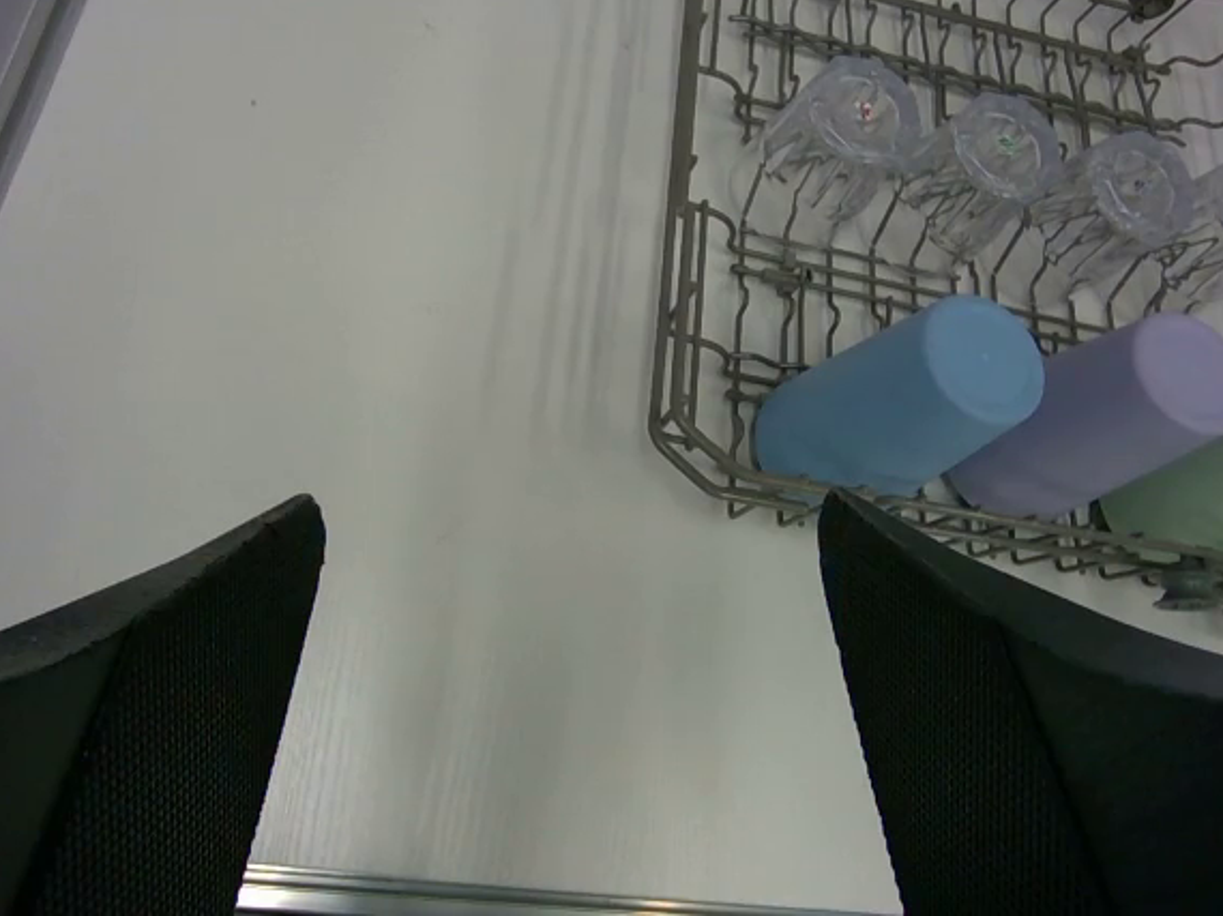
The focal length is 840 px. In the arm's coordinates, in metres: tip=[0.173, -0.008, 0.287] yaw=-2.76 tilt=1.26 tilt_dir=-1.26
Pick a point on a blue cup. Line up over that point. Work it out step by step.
Blue cup: at (900, 397)
Going straight down, the gripper lands at: (454, 652)
Gap right in the picture ≈ 0.175 m
Gap up in the picture ≈ 0.095 m
Picture right, in the arm's axes = (cos(yaw), sin(yaw)) = (cos(-2.76), sin(-2.76)) = (-0.928, -0.372)
Picture up, in the arm's axes = (-sin(yaw), cos(yaw)) = (0.372, -0.928)
Move = gap right × picture right + gap up × picture up = 0.175 × (-0.928, -0.372) + 0.095 × (0.372, -0.928) = (-0.127, -0.153) m
Goal = tip + move = (0.173, -0.008) + (-0.127, -0.153) = (0.046, -0.161) m
Distance to move = √((-0.127)² + (-0.153)²) = 0.199 m
Lined up already (within 0.02 m)? 0.199 ≥ 0.02, so no
